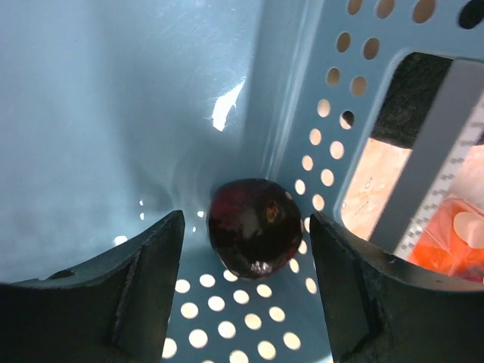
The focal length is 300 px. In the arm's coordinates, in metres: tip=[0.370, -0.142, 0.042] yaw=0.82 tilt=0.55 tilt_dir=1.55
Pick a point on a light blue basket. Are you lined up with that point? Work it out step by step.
Light blue basket: at (339, 91)
Where the gripper would land: (247, 220)
Offset right in the image ~ 0.043 m
Offset up in the image ~ 0.061 m
Image right, in the arm's axes = (cos(yaw), sin(yaw)) = (cos(0.82), sin(0.82)) = (0.682, 0.731)
Image up, in the arm's axes = (-sin(yaw), cos(yaw)) = (-0.731, 0.682)
Move = offset right * image right + offset up * image up = 0.043 * (0.682, 0.731) + 0.061 * (-0.731, 0.682) = (-0.015, 0.073) m
New position = tip + move = (0.370, -0.142) + (-0.015, 0.073) = (0.355, -0.069) m
Distance to move = sqrt((-0.015)**2 + 0.073**2) = 0.075 m
Lined up (within 0.02 m)? 0.075 >= 0.02, so no
